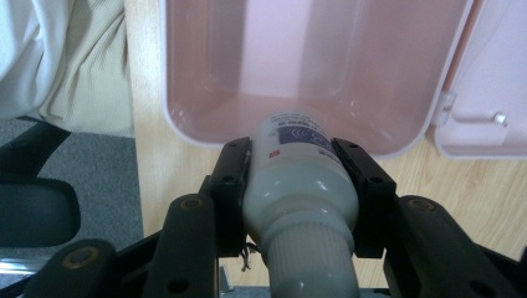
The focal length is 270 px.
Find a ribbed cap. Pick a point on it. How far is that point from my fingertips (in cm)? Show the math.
Where the fingertips would meet: at (284, 164), depth: about 11.2 cm
Ribbed cap: at (308, 253), depth: about 5.7 cm
Ahead = object depth - fingertip depth = 5.7 - 11.2 = -5.5 cm
Right of the fingertips: about 0.1 cm
Down from the fingertips: about 1.6 cm
Total distance = sqrt(ahead^2 + right^2 + down^2) = sqrt((-5.5)^2 + 0.1^2 + 1.6^2) = 5.7 cm
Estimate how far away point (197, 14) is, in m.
0.23
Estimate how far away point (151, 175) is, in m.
0.30
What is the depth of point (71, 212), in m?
0.31
